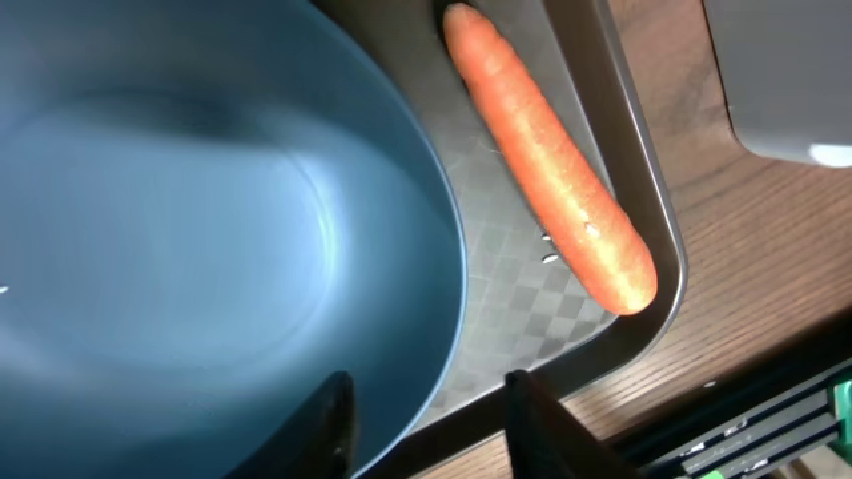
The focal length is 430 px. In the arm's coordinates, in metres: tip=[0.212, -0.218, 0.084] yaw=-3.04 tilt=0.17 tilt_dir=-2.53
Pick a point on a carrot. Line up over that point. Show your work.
Carrot: at (583, 220)
Spot straight below the gripper: (402, 279)
Gap right in the image ≈ 0.067 m
Gap up in the image ≈ 0.016 m
Image right, in the arm's axes = (cos(yaw), sin(yaw)) = (cos(-3.04), sin(-3.04)) = (-0.995, -0.101)
Image up, in the arm's axes = (-sin(yaw), cos(yaw)) = (0.101, -0.995)
Move = gap right * image right + gap up * image up = 0.067 * (-0.995, -0.101) + 0.016 * (0.101, -0.995) = (-0.065, -0.023) m
Goal = tip + move = (0.212, -0.218) + (-0.065, -0.023) = (0.147, -0.241) m
Length of the move = sqrt((-0.065)^2 + (-0.023)^2) = 0.069 m
Lined up before moving (within 0.02 m)? 0.069 >= 0.02, so no
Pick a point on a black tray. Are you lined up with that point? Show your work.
Black tray: at (539, 327)
Spot straight below the gripper: (402, 279)
Gap right in the image ≈ 0.069 m
Gap up in the image ≈ -0.047 m
Image right, in the arm's axes = (cos(yaw), sin(yaw)) = (cos(-3.04), sin(-3.04)) = (-0.995, -0.101)
Image up, in the arm's axes = (-sin(yaw), cos(yaw)) = (0.101, -0.995)
Move = gap right * image right + gap up * image up = 0.069 * (-0.995, -0.101) + (-0.047) * (0.101, -0.995) = (-0.073, 0.040) m
Goal = tip + move = (0.212, -0.218) + (-0.073, 0.040) = (0.139, -0.178) m
Length of the move = sqrt((-0.073)^2 + 0.040^2) = 0.083 m
Lined up (within 0.02 m)? 0.083 >= 0.02, so no
